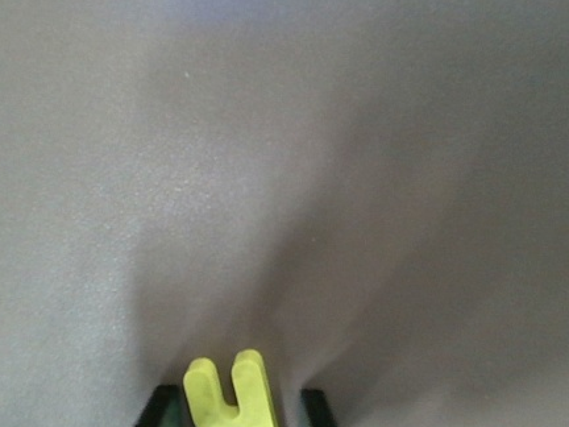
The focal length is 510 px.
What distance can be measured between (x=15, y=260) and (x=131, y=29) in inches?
2.96

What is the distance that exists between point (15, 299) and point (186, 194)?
63mm

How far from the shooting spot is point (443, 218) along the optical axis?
0.471ft

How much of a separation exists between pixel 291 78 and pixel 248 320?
0.070 meters

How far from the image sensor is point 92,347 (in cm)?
15.3

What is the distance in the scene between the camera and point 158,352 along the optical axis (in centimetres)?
15.2

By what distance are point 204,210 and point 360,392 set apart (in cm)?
7.2

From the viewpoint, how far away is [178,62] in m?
0.139

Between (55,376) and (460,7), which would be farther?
(55,376)

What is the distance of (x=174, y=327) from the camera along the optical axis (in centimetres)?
15.1

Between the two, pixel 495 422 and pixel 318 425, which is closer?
pixel 318 425

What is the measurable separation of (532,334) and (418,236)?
45mm

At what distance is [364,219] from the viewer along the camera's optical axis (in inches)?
5.68

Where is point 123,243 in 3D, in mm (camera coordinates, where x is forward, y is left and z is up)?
(147, 47, -9)

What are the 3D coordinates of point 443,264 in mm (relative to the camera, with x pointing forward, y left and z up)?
(146, -45, -15)

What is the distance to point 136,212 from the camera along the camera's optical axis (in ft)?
0.479

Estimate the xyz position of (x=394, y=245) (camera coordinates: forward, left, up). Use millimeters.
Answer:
(145, -31, -9)

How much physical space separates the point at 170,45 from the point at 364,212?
0.070 metres

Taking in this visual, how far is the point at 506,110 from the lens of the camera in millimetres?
138

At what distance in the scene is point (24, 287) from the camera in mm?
151
